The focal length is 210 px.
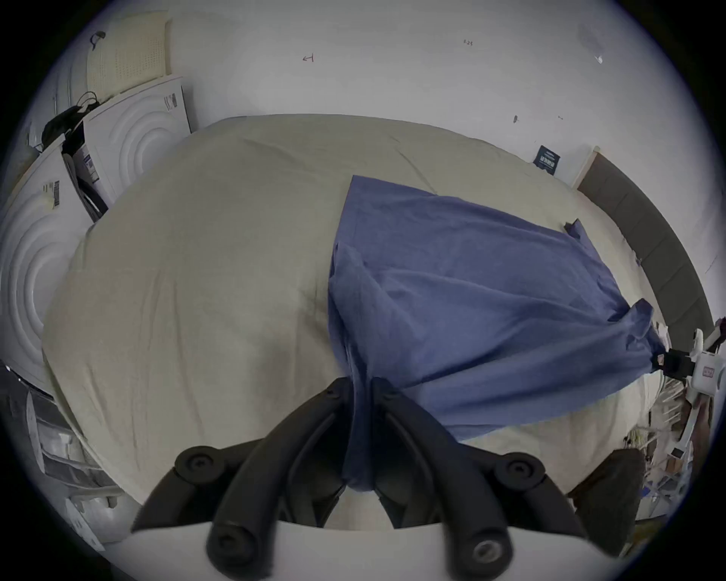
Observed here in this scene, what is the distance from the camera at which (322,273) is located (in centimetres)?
21.3

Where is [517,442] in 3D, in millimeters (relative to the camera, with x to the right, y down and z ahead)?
(148, 145, 136)

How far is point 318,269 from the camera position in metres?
0.215

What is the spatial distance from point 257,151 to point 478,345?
0.542 metres

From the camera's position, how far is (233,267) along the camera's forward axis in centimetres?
20.6

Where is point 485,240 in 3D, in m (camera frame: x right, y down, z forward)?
(0.163, -0.068, 0.251)

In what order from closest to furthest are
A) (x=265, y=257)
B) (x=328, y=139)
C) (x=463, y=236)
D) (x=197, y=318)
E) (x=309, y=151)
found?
(x=197, y=318) < (x=265, y=257) < (x=463, y=236) < (x=309, y=151) < (x=328, y=139)

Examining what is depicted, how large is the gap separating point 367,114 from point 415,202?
0.798m

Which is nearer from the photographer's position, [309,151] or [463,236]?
[463,236]

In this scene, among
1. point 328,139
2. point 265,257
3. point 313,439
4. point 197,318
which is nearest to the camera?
point 313,439

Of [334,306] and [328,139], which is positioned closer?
[334,306]

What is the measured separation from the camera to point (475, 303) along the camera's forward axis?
0.193 meters

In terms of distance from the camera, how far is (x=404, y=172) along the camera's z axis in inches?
14.07

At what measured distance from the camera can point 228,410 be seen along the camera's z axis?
0.436 feet

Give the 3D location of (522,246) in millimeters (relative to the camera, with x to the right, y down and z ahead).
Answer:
(232, -65, 254)

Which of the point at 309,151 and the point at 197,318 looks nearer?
the point at 197,318

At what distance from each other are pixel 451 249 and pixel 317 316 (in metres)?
0.168

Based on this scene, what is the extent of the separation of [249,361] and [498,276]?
274 millimetres

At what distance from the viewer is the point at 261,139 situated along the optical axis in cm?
43.6

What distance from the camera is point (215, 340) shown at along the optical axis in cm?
16.3

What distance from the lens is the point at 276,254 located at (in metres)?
0.221

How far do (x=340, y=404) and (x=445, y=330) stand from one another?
0.128 meters

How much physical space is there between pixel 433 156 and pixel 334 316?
0.475 metres
